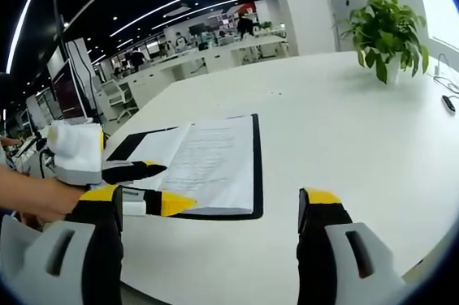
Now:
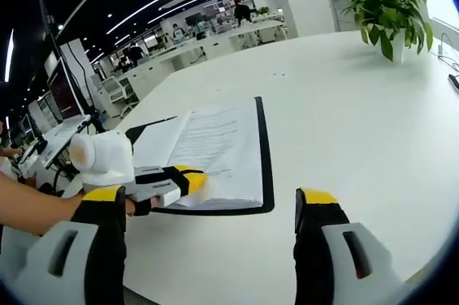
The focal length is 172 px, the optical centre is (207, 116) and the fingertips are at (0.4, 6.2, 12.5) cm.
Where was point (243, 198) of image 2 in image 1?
[235, 206]
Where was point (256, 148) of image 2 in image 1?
[249, 161]
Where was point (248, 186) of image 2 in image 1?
[240, 195]
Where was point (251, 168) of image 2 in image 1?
[244, 179]
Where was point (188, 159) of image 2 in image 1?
[186, 167]
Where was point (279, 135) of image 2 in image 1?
[273, 150]
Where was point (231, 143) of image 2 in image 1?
[227, 156]
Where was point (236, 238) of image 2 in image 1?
[228, 241]
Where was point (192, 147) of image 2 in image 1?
[190, 157]
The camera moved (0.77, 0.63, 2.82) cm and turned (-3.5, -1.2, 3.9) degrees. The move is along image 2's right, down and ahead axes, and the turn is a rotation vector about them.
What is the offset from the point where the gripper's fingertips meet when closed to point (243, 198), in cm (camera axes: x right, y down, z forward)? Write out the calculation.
Same point in image 1: (235, 206)
Lens distortion: too large to triangulate
Estimated depth ≈ 20.7 cm
Right of the camera ≈ 4.9 cm
Down from the camera ≈ 10.9 cm
From the fingertips = (right, down, depth) − fingertips = (4.9, 10.9, 20.7) − (0.4, 6.2, 12.5) = (4.5, 4.7, 8.2) cm
Is that point where the fingertips would close? no
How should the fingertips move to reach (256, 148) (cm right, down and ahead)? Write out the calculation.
Same point in image 1: (249, 161)
Lens distortion: small
With the camera's turn undone = (249, 161) rotated by (3.5, 1.2, -3.9) degrees = (255, 147)
Disparity in x = 255 − 256 = -1 px, too small to triangulate
Estimated depth ≈ 28.2 cm
Right of the camera ≈ 8.4 cm
Down from the camera ≈ 5.5 cm
From the fingertips = (right, down, depth) − fingertips = (8.4, 5.5, 28.2) − (0.4, 6.2, 12.5) = (8.0, -0.7, 15.7) cm
Is that point where the fingertips would close? no
